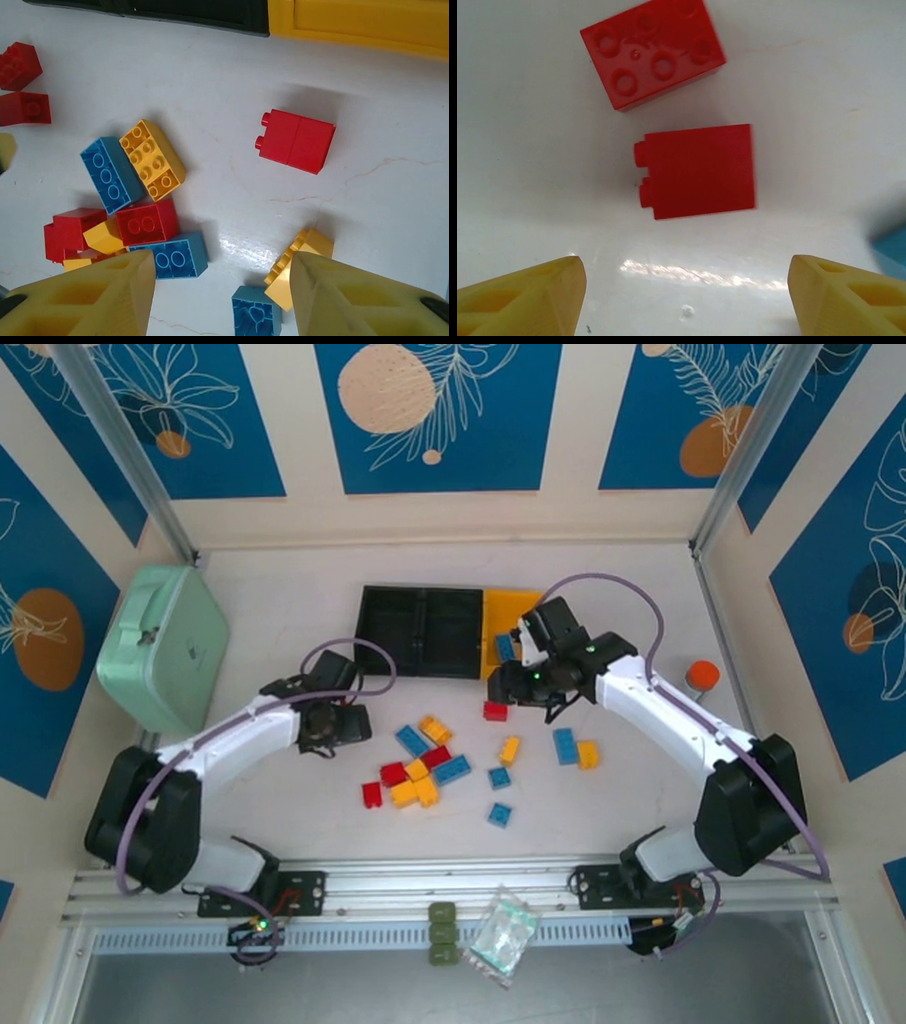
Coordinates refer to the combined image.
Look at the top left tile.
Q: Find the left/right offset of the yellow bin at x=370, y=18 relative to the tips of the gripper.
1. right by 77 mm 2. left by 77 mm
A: 1.
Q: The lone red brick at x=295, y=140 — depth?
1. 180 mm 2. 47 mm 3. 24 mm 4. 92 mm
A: 1.
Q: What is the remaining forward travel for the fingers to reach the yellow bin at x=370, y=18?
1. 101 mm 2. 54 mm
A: 1.
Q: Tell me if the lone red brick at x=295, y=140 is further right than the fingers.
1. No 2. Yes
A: 2.
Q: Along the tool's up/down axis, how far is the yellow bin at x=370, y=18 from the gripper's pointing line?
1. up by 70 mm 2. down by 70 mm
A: 1.
